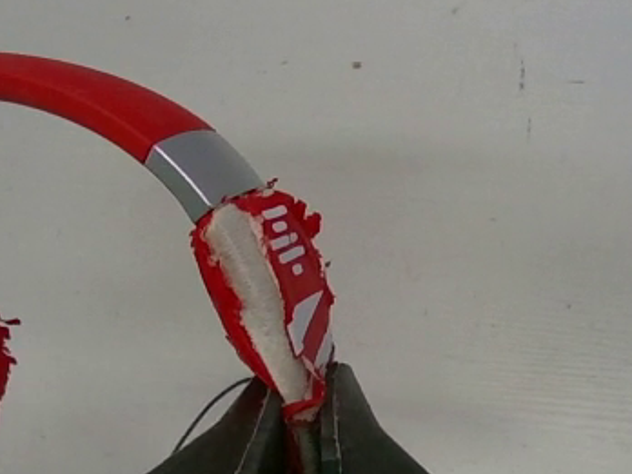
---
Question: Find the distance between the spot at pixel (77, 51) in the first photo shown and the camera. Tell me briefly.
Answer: About 0.601 metres.

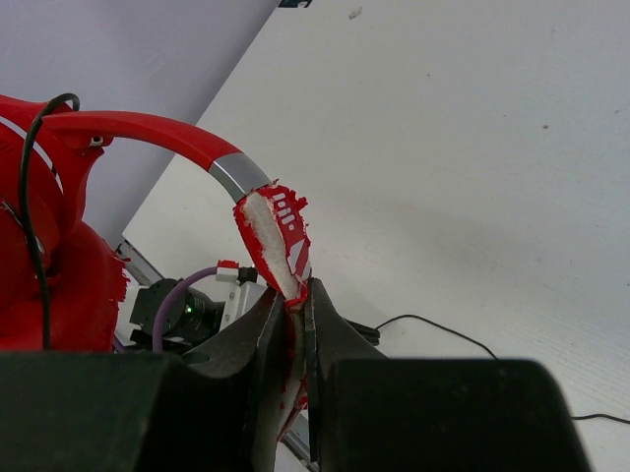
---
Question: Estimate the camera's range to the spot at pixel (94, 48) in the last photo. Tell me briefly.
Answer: About 0.740 metres from the camera.

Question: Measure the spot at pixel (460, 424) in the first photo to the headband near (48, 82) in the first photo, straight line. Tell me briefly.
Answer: Somewhere around 0.325 metres.

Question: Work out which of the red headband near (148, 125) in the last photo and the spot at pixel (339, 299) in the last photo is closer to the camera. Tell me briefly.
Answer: The red headband near (148, 125) in the last photo, I think.

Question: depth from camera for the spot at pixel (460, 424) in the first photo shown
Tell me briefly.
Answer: Depth: 0.395 metres.

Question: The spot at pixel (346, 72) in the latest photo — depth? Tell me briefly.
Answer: Roughly 0.719 metres from the viewpoint.

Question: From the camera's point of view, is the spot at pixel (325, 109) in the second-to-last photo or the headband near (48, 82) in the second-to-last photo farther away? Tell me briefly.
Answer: The farther one is the spot at pixel (325, 109) in the second-to-last photo.

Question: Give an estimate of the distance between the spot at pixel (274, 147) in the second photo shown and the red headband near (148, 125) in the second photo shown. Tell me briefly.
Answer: They're about 0.633 metres apart.

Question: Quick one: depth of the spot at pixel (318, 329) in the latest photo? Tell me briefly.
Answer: Around 0.095 metres.

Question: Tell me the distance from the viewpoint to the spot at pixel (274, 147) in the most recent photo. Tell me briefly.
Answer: 0.740 metres from the camera.

